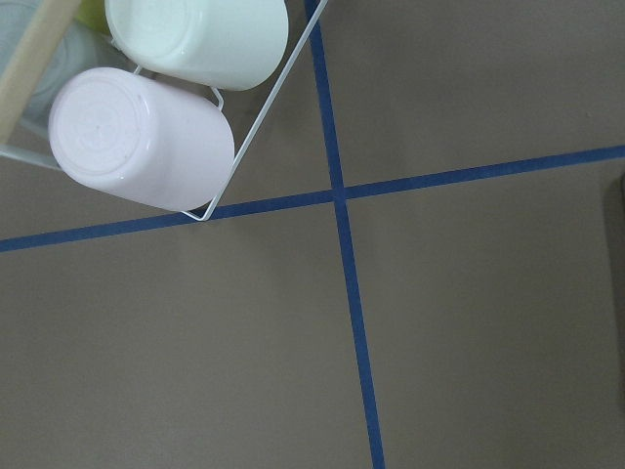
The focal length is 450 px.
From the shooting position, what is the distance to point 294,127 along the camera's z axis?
0.372 m

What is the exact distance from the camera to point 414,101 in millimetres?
368

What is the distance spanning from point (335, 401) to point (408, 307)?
9.9cm

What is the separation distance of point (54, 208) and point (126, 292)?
0.306 feet

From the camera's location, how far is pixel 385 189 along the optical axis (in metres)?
0.371

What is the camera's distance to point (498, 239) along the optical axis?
0.369 meters

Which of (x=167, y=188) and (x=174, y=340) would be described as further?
(x=174, y=340)

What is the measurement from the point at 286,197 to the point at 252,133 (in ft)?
0.193

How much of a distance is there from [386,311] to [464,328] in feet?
0.215

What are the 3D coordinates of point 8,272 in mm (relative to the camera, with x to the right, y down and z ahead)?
(-259, 30, 384)

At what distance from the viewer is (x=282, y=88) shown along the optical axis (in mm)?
372

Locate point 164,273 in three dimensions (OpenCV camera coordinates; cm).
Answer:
(-12.4, 3.1, 37.9)

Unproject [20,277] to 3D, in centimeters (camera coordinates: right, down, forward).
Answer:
(-24.8, 3.5, 38.4)

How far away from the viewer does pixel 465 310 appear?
0.372m

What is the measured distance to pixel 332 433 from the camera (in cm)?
37.9

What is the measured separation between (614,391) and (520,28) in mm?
305

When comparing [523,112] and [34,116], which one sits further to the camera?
[523,112]

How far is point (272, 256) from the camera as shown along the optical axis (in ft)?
1.233

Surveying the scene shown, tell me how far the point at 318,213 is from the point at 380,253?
0.060m

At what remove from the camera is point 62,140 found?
21.5 centimetres
